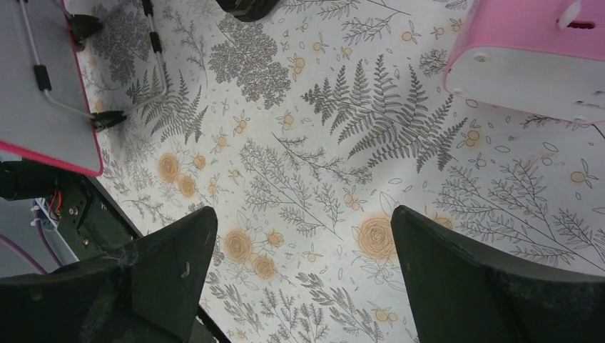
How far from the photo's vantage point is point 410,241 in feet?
0.405

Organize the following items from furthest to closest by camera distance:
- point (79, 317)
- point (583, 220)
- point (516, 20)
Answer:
1. point (583, 220)
2. point (516, 20)
3. point (79, 317)

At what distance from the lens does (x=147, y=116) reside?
42.8 centimetres

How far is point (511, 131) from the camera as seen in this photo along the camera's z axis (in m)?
0.248

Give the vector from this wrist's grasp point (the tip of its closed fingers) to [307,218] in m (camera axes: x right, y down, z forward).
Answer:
(0.003, 0.028, 0.182)

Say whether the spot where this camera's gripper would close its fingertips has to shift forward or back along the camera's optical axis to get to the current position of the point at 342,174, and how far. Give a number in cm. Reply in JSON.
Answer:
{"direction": "forward", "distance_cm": 16.2}

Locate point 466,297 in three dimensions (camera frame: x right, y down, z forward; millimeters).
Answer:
(42, 32, 80)

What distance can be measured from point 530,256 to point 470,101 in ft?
0.446

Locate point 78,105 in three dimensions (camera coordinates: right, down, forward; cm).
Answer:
(-30.3, -9.3, 40.8)

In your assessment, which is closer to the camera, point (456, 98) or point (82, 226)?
point (456, 98)

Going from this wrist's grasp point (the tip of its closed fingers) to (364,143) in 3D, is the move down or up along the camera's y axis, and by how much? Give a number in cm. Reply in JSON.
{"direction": "up", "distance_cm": 4.9}

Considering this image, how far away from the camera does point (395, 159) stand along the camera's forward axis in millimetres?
289

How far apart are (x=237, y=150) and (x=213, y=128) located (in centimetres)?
4.5

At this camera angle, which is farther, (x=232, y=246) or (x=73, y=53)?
(x=73, y=53)

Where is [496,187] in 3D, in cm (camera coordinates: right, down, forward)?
(15.9, 1.0, 25.4)

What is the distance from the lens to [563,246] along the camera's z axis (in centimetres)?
23.7

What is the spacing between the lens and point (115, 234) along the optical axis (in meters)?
0.469

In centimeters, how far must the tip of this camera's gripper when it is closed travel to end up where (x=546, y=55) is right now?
14.9

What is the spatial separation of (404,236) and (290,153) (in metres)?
0.219

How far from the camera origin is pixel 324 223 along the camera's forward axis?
1.059 ft

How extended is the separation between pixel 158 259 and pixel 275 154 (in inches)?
10.10

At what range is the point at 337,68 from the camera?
0.307 m

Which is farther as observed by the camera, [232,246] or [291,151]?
[232,246]

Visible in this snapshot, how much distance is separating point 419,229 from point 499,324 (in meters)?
0.049

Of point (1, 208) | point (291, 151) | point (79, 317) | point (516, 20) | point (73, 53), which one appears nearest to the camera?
point (79, 317)

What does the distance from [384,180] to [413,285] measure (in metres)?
0.180

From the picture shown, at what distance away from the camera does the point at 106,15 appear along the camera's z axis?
1.486 ft
